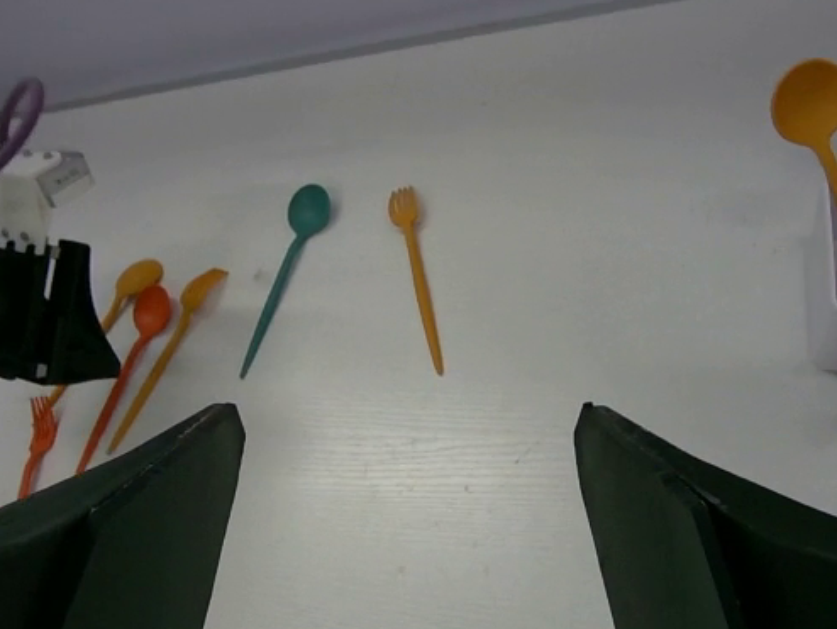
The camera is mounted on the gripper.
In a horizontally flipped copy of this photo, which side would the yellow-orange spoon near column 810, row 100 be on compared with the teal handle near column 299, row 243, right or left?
left

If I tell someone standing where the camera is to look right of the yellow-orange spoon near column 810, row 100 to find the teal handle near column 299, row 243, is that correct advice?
no

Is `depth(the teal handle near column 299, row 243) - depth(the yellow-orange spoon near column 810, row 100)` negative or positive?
positive

